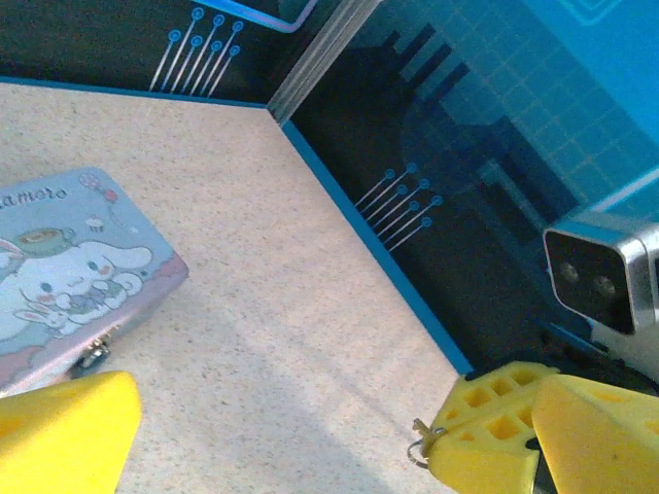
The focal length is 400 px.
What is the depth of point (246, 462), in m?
0.361
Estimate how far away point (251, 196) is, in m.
0.591
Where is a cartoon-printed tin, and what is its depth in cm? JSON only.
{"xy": [88, 268], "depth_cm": 29.3}
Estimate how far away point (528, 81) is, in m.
0.591
